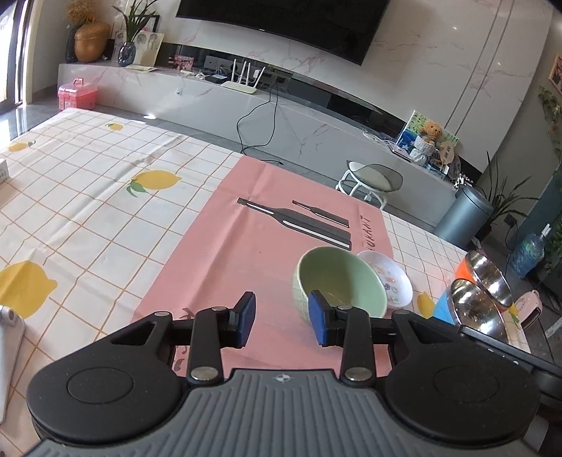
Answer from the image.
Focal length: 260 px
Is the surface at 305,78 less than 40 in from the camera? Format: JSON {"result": false}
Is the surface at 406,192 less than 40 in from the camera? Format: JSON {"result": false}
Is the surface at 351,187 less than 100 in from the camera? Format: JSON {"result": true}
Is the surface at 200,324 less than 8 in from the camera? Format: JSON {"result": true}
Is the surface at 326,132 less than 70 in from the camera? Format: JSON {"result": true}
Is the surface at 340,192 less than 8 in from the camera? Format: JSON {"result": false}
